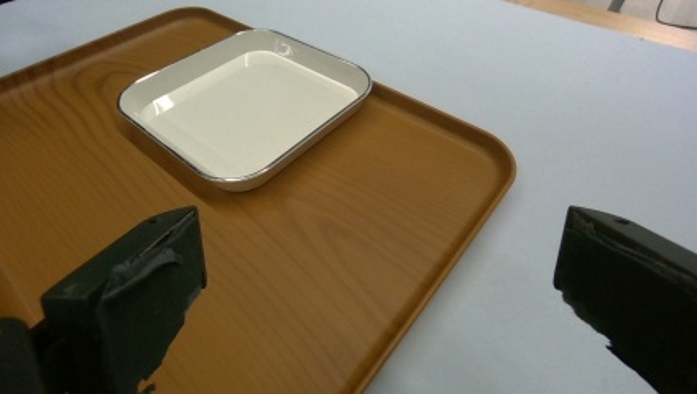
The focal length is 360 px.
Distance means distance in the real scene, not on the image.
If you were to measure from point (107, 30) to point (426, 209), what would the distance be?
1.265 ft

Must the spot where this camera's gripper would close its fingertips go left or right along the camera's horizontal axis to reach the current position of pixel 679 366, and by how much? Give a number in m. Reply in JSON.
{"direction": "right", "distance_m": 0.048}

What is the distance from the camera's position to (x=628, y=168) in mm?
238

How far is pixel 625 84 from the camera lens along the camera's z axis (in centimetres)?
29.6

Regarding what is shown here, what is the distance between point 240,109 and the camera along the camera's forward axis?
28.0cm

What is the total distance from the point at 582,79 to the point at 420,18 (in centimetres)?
16.8

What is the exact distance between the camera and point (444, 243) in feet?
0.658

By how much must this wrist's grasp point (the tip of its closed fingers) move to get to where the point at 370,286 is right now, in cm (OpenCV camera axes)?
(0.3, 4.0, 7.4)

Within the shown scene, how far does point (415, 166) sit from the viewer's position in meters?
0.237

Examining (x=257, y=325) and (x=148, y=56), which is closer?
(x=257, y=325)

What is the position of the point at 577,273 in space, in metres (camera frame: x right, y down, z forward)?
(0.052, 0.017, 0.081)

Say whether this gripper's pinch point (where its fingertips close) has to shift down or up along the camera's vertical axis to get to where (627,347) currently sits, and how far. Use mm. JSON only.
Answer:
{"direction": "down", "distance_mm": 23}

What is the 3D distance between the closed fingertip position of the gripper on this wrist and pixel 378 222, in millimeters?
99

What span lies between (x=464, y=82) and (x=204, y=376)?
0.918ft

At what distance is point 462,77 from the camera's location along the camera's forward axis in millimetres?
306

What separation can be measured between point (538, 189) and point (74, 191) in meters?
0.301

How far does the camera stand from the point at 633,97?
285 millimetres

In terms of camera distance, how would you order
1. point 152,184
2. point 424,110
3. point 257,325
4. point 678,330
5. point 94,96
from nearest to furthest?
1. point 678,330
2. point 257,325
3. point 152,184
4. point 424,110
5. point 94,96

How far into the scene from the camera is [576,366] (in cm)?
16.2

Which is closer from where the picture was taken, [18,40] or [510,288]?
[510,288]

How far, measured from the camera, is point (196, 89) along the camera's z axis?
29.6cm

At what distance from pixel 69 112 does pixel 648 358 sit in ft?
1.202

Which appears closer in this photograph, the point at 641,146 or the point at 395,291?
the point at 395,291

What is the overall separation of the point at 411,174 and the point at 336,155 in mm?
53

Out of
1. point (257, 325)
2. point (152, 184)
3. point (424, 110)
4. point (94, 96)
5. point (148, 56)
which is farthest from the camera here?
point (148, 56)

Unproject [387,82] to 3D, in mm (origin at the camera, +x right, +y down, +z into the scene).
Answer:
(33, -97, 304)

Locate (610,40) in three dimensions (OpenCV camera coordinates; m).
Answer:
(0.252, -0.150, 0.340)
